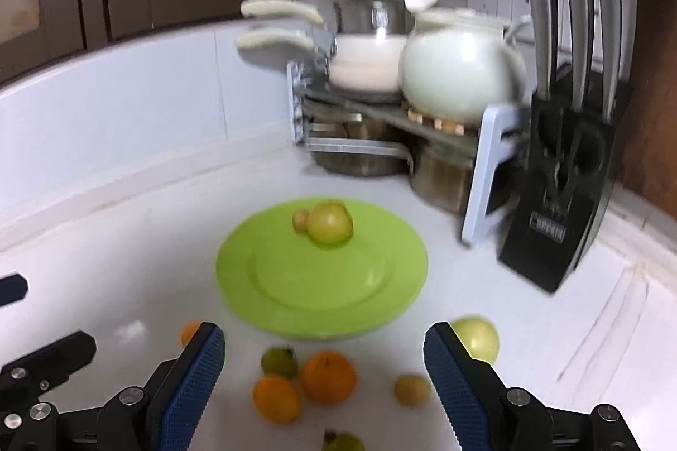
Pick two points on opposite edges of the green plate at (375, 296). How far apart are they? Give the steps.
True size ≈ 21.4 cm
Edge pixels: (215, 268), (427, 268)
Size in pixels = 427 − 215 = 212 px
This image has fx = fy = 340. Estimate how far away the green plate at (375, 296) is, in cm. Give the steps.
Distance = focal length × true size ÷ size in pixels = 340 × 21.4 ÷ 212 = 34.3 cm
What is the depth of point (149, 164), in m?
0.511
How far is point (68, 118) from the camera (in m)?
0.402
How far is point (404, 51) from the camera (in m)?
0.350
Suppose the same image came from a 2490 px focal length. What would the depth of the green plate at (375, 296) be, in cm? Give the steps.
Distance = focal length × true size ÷ size in pixels = 2490 × 21.4 ÷ 212 = 251.3 cm
